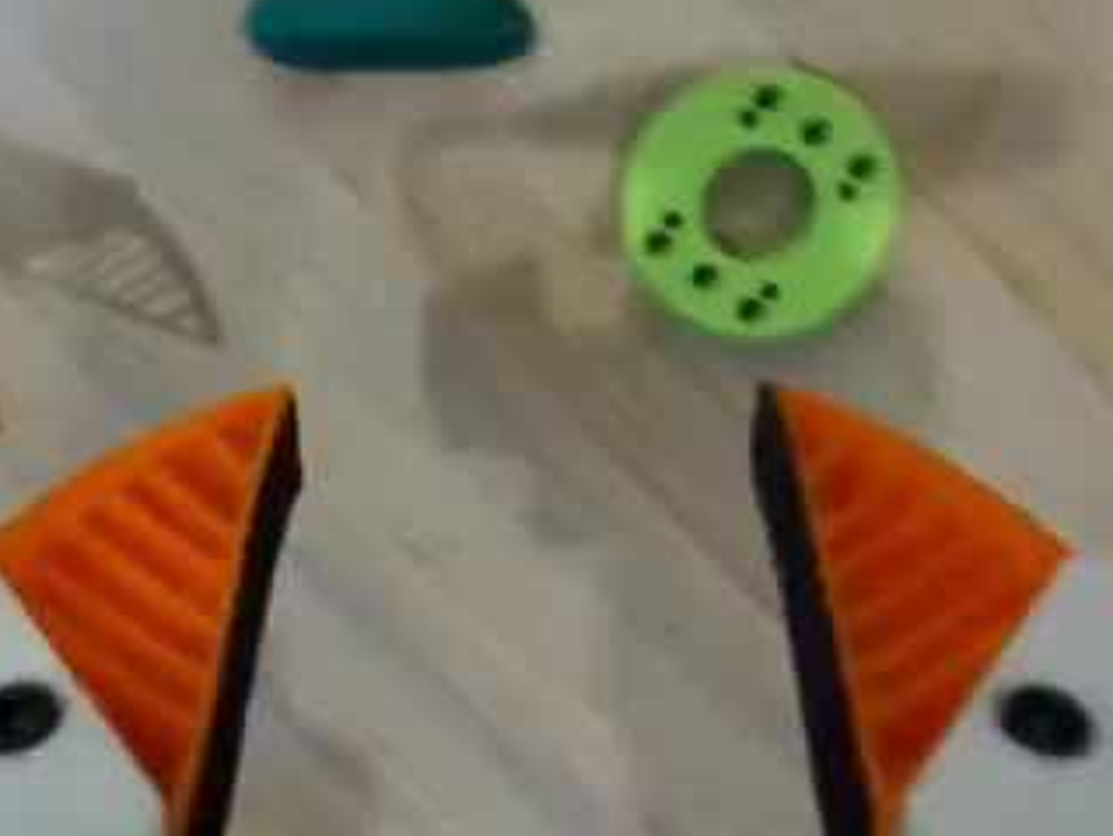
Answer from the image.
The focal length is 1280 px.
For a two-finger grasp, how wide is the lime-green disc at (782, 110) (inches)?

3.5 inches or so.

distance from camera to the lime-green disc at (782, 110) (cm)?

Its depth is about 40.9 centimetres.

